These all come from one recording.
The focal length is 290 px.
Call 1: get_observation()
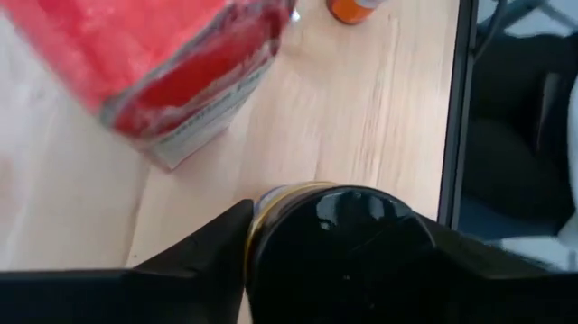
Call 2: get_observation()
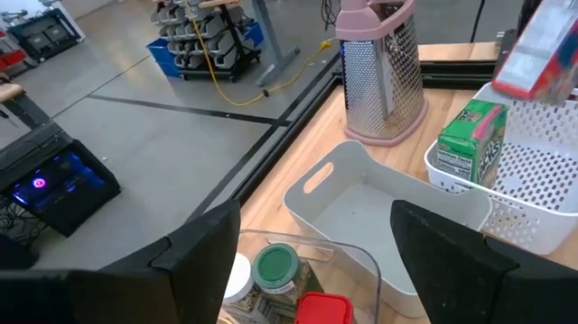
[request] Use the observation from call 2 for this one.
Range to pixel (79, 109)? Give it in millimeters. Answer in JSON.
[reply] {"answer_mm": 3760}
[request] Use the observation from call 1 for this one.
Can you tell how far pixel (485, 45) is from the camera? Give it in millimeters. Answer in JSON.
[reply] {"answer_mm": 245}
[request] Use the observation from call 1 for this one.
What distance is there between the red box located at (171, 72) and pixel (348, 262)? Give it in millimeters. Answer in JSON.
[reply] {"answer_mm": 56}
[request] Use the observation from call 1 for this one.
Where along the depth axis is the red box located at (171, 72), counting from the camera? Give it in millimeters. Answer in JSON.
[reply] {"answer_mm": 49}
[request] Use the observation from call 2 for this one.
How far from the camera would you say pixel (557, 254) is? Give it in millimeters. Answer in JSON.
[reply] {"answer_mm": 301}
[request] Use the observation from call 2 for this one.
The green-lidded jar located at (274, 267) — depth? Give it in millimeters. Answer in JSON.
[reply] {"answer_mm": 264}
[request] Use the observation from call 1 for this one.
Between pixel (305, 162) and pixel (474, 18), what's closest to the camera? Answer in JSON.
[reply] {"answer": "pixel (305, 162)"}
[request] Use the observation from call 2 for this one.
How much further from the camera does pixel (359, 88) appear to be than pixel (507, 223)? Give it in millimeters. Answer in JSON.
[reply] {"answer_mm": 159}
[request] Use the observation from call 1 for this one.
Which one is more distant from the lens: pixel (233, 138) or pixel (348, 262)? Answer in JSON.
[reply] {"answer": "pixel (233, 138)"}
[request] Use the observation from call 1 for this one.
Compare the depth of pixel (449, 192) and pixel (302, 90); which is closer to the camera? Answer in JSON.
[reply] {"answer": "pixel (302, 90)"}
